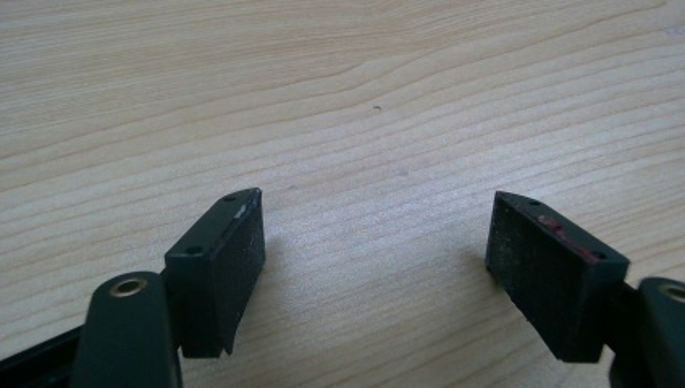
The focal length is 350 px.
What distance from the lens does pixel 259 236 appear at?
0.308 ft

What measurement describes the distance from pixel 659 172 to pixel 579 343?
104mm

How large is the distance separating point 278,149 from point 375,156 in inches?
1.48

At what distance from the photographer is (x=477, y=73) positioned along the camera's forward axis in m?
0.152

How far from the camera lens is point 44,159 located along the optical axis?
0.438 ft

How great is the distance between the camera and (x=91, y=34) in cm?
16.2

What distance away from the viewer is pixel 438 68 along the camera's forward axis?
15.3cm

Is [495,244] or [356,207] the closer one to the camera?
[495,244]

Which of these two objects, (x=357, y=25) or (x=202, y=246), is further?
(x=357, y=25)

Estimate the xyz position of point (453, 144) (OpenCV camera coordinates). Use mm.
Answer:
(43, -19, 137)

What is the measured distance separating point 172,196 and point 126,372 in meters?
0.090

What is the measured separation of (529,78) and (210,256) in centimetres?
14.9

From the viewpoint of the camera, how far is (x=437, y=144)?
137 mm

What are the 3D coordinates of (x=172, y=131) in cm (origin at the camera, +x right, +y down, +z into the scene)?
(-6.8, -2.5, 13.9)

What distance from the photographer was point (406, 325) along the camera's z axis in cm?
10.8

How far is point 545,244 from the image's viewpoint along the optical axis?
0.244 ft

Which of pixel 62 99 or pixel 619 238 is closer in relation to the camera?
pixel 619 238
